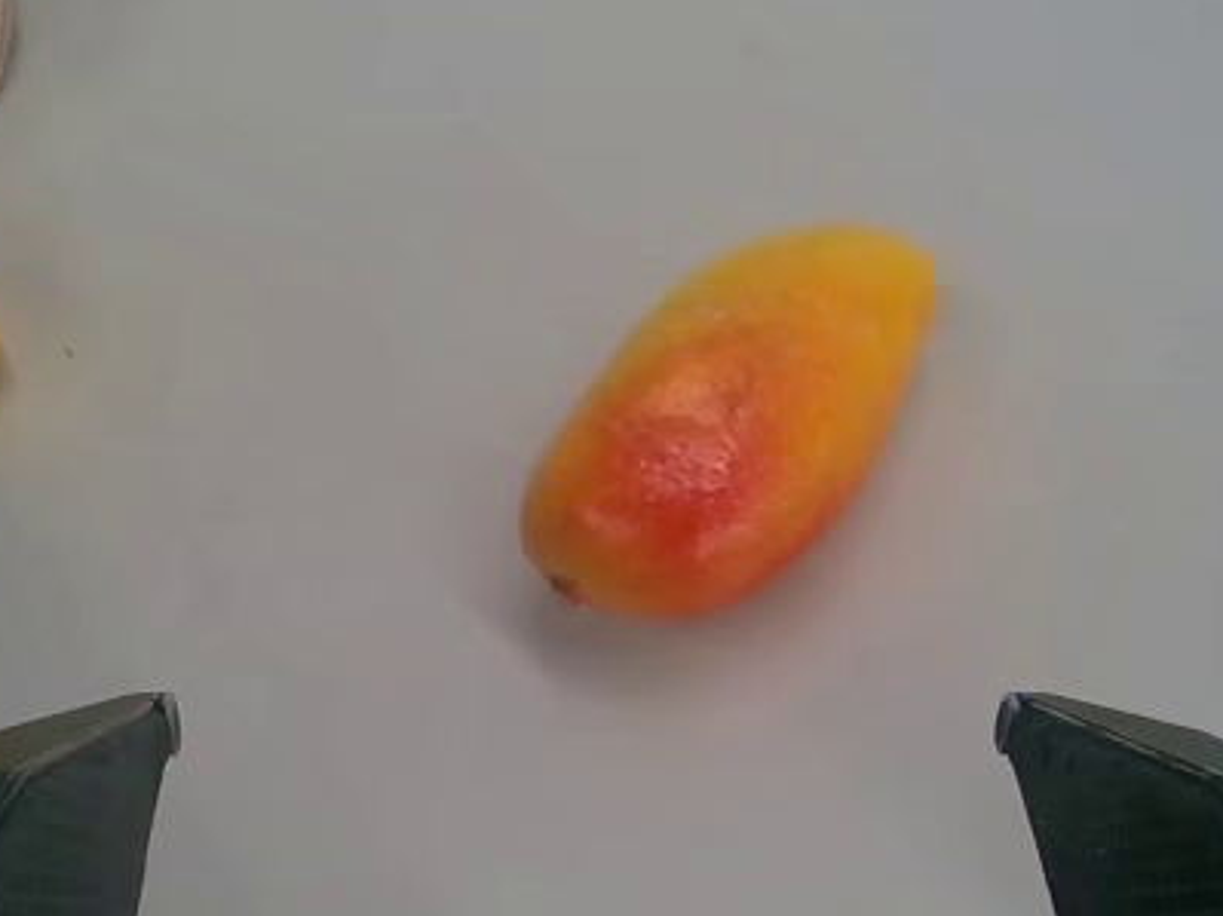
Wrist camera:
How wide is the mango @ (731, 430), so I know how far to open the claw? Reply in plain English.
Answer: The span of the mango @ (731, 430) from edge to edge is 5.4 centimetres.
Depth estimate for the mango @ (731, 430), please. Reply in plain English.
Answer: Looking through the camera, the mango @ (731, 430) is about 22.4 centimetres away.
